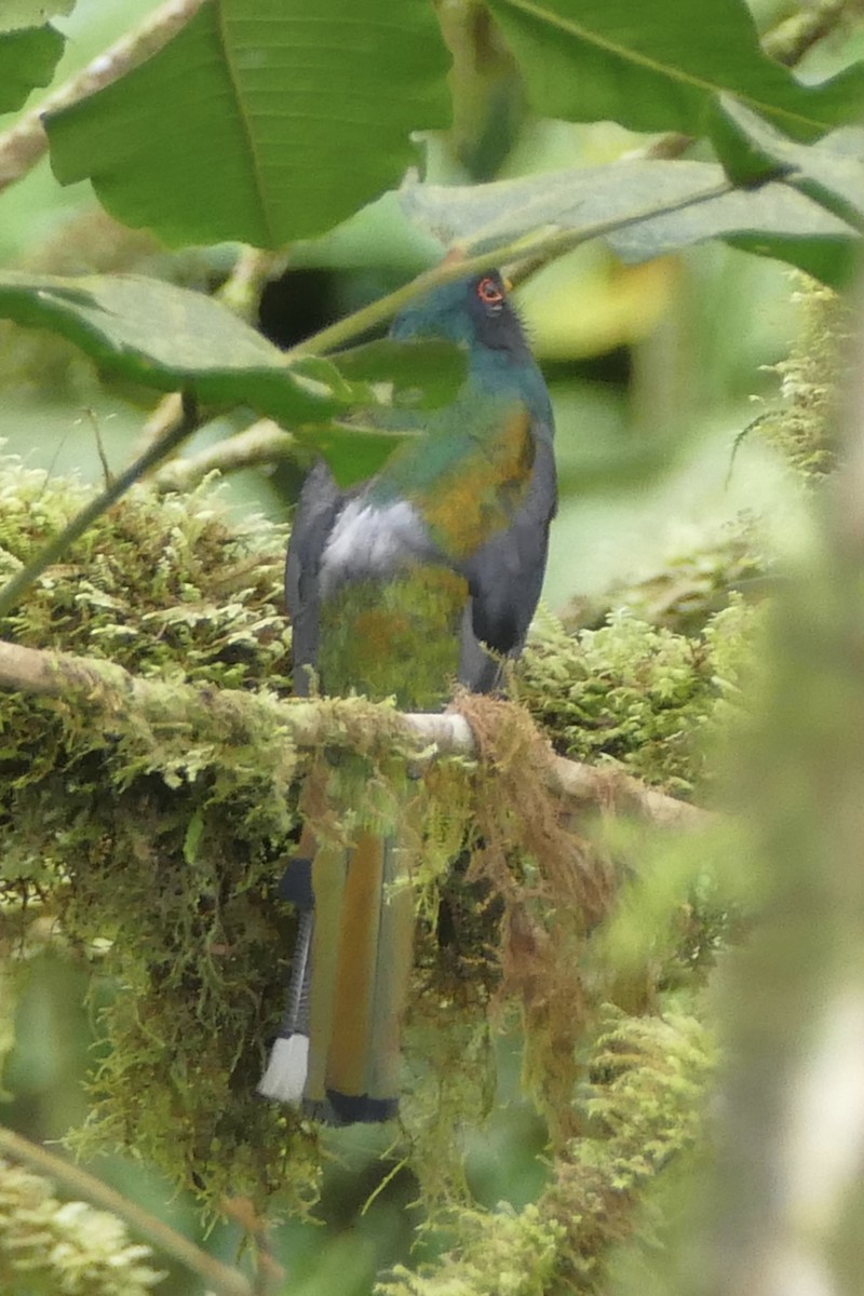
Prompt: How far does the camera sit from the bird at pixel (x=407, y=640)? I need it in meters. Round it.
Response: About 0.83 meters.

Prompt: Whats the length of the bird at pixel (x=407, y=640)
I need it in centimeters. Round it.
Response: About 30 centimeters.

